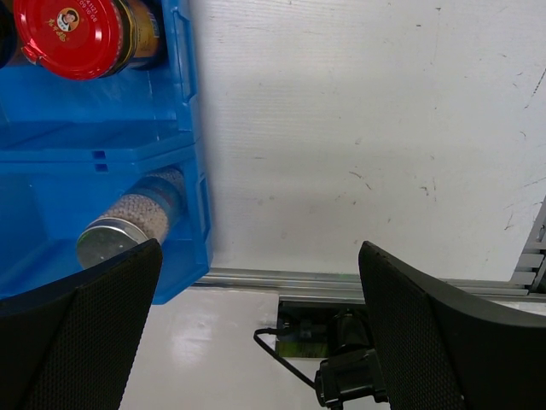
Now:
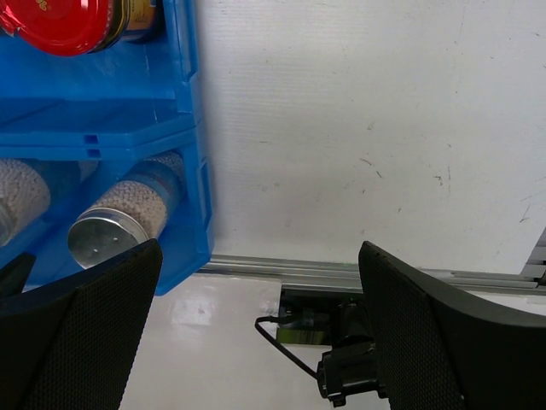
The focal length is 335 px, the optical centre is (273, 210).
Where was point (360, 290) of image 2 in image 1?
[356, 300]
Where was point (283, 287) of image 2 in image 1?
[281, 299]
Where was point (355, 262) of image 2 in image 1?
[349, 272]
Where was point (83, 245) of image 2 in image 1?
[90, 253]
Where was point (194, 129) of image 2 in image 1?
[194, 146]
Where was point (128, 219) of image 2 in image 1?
[133, 227]
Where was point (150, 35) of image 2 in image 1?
[154, 62]
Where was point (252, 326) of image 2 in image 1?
[251, 338]
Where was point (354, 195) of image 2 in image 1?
[345, 206]
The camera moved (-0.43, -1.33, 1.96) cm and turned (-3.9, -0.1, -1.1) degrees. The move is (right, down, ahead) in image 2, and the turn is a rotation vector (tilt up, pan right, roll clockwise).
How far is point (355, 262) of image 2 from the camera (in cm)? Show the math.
Match in image 1: (349, 272)
Lens distortion: small
Corrected for the turn = (349, 272) rotated by (3.9, 0.1, 1.1) degrees = (348, 250)
Shift in y = 250 - 262 = -12 px
Pixels from centre = 250 - 210 = 40 px
Depth = (focal length · move down - pixels from centre · move ahead) / shift = (335 · (-1.33) - 40 · 1.96) / (-12) = (-445.55 - 78.4) / (-12) = -523.95 / (-12) = 43.7 cm
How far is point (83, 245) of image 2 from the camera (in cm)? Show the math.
Match in image 1: (90, 253)
Lens distortion: small
Corrected for the turn = (90, 253) rotated by (3.9, 0.1, 1.1) degrees = (91, 226)
Shift in y = 226 - 245 = -19 px
Pixels from centre = 226 - 210 = 16 px
Depth = (focal length · move down - pixels from centre · move ahead) / shift = (335 · (-1.33) - 16 · 1.96) / (-19) = (-445.55 - 31.36) / (-19) = -476.91 / (-19) = 25.1 cm
